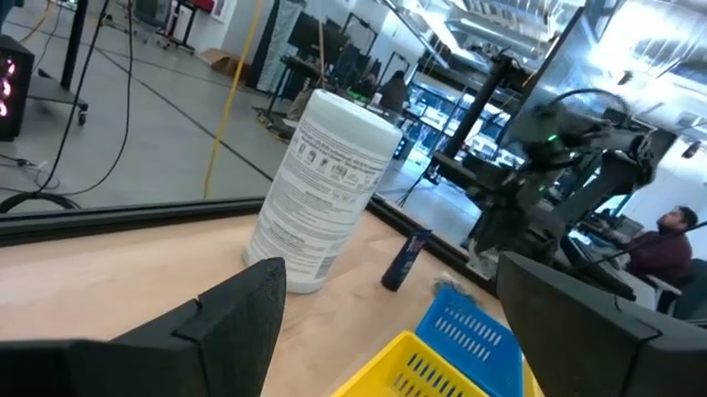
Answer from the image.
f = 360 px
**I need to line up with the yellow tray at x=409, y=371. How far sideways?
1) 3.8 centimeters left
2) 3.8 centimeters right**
2)

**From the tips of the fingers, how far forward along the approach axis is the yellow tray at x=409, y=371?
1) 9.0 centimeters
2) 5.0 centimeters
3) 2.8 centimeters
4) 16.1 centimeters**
4)

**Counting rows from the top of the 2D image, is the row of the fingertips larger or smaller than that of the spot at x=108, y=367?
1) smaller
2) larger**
1)

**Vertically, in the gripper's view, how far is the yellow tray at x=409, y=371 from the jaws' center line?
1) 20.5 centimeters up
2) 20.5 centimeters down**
2)

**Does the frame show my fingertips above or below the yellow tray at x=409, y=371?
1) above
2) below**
1)

